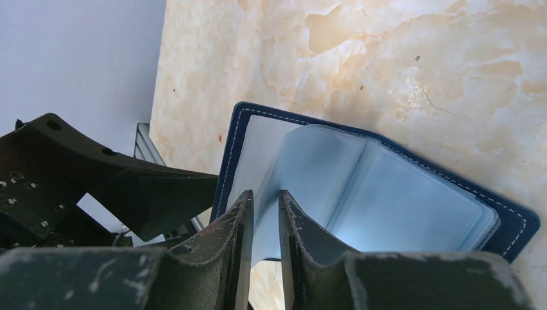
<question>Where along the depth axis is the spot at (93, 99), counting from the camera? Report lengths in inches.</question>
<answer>18.5 inches</answer>
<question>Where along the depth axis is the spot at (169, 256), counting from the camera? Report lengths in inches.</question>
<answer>1.3 inches</answer>
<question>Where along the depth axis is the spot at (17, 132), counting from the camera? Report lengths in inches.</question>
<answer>5.9 inches</answer>
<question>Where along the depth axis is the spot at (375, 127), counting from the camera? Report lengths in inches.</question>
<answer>6.3 inches</answer>
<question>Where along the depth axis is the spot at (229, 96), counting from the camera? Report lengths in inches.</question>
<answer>11.0 inches</answer>
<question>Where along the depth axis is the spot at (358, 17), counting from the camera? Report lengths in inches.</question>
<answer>6.5 inches</answer>
